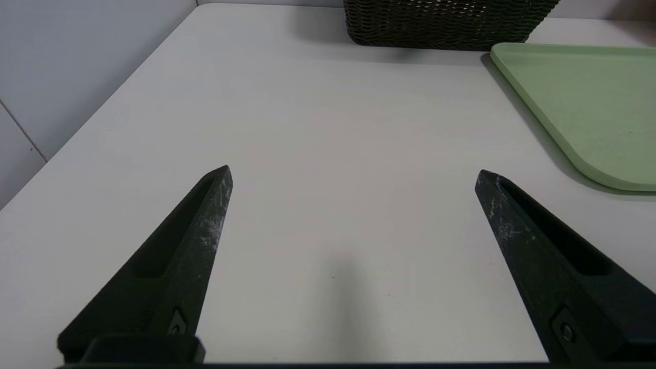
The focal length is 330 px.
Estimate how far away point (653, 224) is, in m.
0.230
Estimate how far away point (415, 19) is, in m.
0.404
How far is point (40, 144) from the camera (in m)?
0.268
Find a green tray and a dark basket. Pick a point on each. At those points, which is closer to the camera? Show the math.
Green tray: at (584, 86), depth ~ 37.2 cm
Dark basket: at (454, 24), depth ~ 41.0 cm
Comparison: 37.2 < 41.0
Closer to the camera: green tray
